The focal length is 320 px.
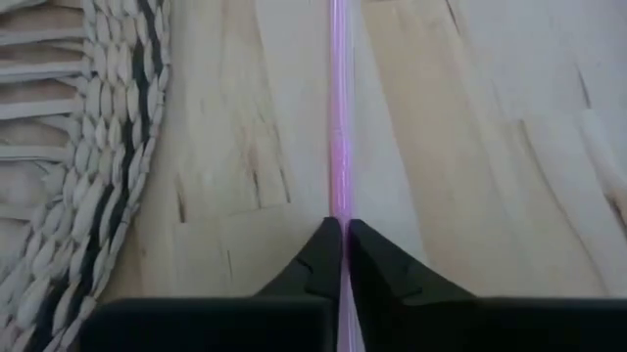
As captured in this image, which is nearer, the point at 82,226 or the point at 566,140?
the point at 82,226

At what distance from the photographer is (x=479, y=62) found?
119mm

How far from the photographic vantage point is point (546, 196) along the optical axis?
0.359 ft

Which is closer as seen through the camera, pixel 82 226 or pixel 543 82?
pixel 82 226

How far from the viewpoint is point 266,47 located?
113mm

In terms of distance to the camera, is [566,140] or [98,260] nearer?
[98,260]

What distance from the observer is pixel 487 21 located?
0.124 metres

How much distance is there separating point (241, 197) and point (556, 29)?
0.138 metres

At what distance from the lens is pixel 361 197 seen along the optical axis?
0.342ft

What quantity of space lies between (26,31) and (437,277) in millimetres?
141

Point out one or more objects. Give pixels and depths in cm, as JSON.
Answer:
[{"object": "pink stick", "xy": [340, 147], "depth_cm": 10.8}]

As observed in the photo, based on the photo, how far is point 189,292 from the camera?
9.5cm

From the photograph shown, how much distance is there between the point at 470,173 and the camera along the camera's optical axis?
10.9 centimetres

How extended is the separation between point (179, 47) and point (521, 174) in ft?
0.418

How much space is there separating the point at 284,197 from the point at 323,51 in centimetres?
5.5

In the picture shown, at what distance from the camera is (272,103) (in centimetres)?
10.9

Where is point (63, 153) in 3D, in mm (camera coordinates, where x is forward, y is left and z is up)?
(97, 77, 8)

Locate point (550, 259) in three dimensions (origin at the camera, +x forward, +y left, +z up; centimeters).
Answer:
(10.5, -7.9, -2.7)
